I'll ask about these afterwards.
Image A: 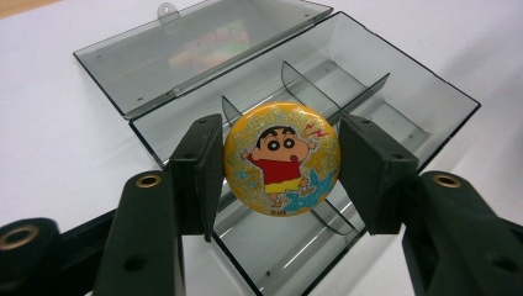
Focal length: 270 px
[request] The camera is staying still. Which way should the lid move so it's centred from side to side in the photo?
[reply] Right
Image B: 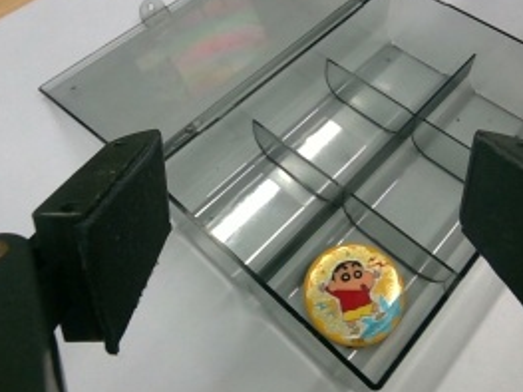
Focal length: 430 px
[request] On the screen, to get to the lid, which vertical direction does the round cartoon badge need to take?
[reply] Up
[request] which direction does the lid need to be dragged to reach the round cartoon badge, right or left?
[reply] Right
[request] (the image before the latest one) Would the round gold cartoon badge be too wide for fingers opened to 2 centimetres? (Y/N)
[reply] Y
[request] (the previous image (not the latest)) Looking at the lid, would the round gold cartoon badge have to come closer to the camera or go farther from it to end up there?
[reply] Farther
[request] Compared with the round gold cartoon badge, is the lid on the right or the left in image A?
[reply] Left
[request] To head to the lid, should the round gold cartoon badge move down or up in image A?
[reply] Up
